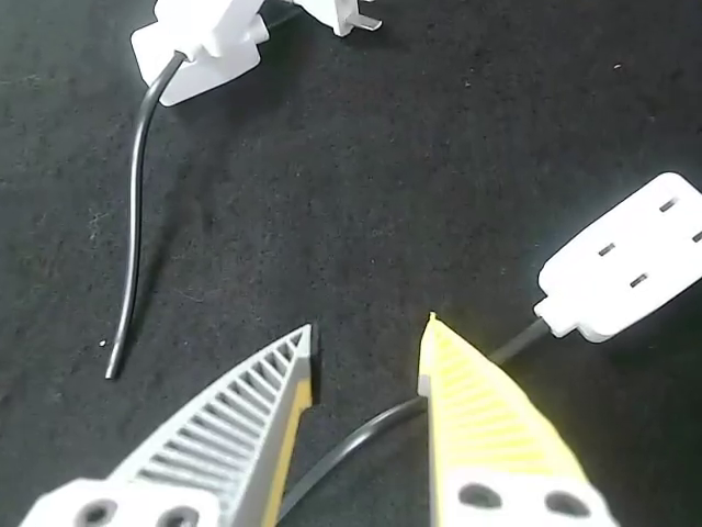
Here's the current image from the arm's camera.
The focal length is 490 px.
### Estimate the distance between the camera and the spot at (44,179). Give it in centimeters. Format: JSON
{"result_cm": 20.3}

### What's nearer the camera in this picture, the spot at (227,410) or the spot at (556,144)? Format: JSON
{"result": "spot at (227,410)"}

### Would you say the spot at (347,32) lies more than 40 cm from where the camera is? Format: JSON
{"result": false}

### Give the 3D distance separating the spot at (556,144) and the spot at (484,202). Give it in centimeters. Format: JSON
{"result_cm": 3.0}

